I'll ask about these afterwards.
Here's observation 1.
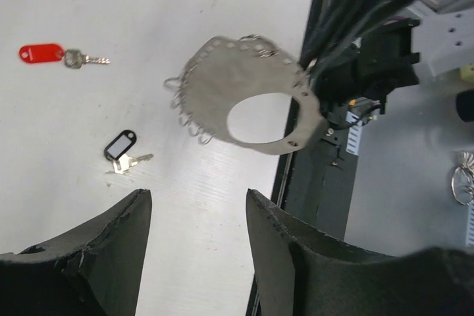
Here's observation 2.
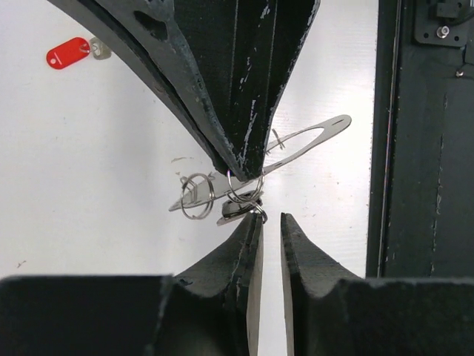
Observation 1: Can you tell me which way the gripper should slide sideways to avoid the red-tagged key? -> Right
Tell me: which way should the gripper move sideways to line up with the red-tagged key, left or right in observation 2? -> Left
